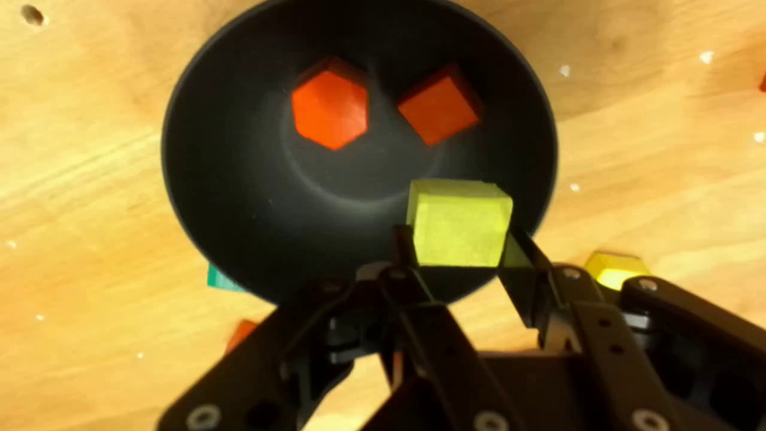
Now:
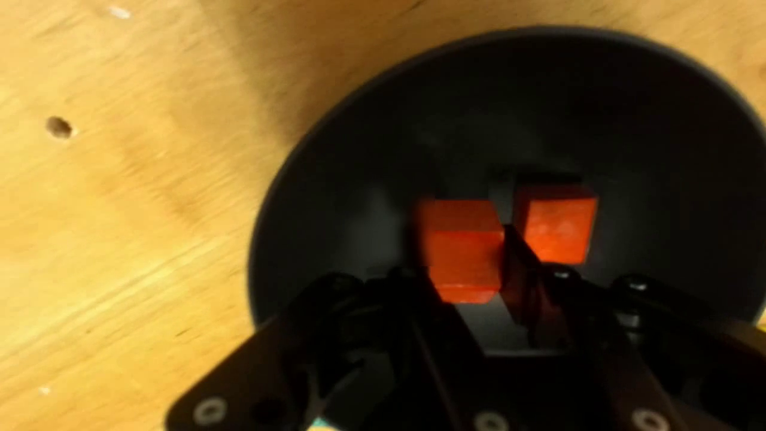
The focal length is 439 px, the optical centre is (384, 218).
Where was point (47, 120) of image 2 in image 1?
[22, 7]
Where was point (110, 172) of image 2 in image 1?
[76, 61]
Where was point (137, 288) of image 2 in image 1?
[96, 165]
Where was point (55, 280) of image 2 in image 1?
[24, 149]
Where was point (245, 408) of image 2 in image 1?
on the gripper
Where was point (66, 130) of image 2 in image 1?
[38, 18]
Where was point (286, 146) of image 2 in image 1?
hidden
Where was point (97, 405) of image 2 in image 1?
[58, 262]
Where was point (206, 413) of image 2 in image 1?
on the gripper
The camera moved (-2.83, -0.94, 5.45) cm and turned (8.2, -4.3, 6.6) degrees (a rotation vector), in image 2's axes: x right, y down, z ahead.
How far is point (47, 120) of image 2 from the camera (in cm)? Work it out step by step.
In image 1: (22, 7)
Lens distortion: small
With the camera's turn undone = (22, 7) rotated by (-8.2, 4.3, -6.6) degrees = (74, 125)
Parallax in x = 74 − 47 = 27 px
Pixels from centre = 74 − 384 = -310 px
Depth = (focal length × move right − pixels from centre × move ahead) / parallax = (439 × (-2.83) − (-310) × 5.45) / 27 = (-1242.37 − (-1689.5)) / 27 = 447.13 / 27 = 16.6 cm
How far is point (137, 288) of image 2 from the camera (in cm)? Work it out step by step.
In image 1: (96, 165)
Lens distortion: small
With the camera's turn undone = (96, 165) rotated by (-8.2, 4.3, -6.6) degrees = (141, 259)
Parallax in y = 259 − 288 = -29 px
Pixels from centre = 259 − 218 = 41 px
Depth = (focal length × move down − pixels from centre × move ahead) / parallax = (439 × (-0.94) − 41 × 5.45) / (-29) = (-412.66 − 223.45) / (-29) = -636.11 / (-29) = 21.9 cm
